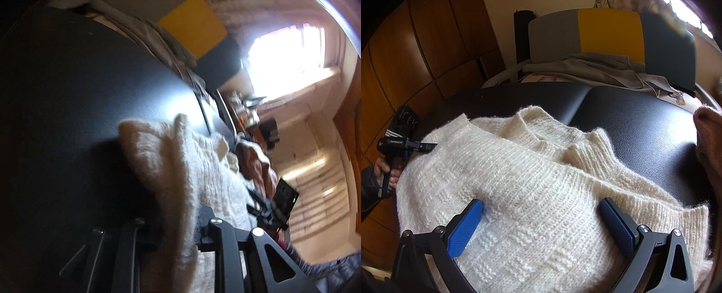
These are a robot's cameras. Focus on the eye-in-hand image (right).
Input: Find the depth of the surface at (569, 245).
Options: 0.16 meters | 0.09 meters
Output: 0.09 meters
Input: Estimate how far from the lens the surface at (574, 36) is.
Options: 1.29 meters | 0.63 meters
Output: 0.63 meters
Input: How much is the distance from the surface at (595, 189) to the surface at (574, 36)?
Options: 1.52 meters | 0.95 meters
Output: 0.95 meters
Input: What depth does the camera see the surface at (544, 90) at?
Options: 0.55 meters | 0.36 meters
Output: 0.36 meters
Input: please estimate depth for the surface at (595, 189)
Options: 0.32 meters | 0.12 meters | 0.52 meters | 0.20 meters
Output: 0.12 meters
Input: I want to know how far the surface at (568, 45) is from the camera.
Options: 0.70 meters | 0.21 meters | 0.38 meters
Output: 0.70 meters
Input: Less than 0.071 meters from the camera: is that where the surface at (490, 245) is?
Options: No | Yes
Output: No
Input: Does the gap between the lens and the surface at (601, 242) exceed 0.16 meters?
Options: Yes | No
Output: No
